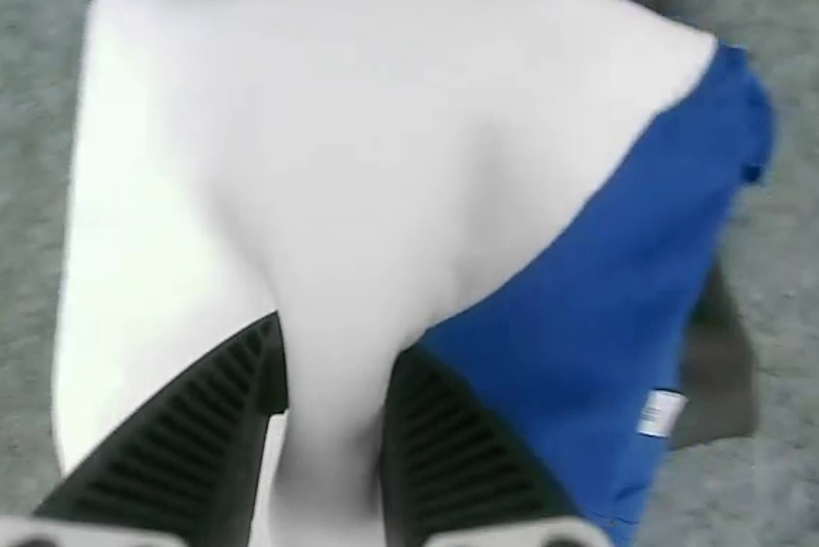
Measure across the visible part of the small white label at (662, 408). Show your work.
True span ~ 1.4 cm
Edges: (651, 436), (670, 391)
Span in the image = sqrt((670 - 651)**2 + (436 - 391)**2) = 49 px
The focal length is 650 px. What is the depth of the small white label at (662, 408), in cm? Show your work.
Distance = focal length * true span / span in the image = 650 * 1.4 / 49 = 18.6 cm
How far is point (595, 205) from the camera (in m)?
0.168
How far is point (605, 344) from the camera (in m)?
0.180
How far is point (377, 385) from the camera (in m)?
0.126
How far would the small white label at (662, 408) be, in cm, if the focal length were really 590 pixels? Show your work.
Distance = focal length * true span / span in the image = 590 * 1.4 / 49 = 16.9 cm
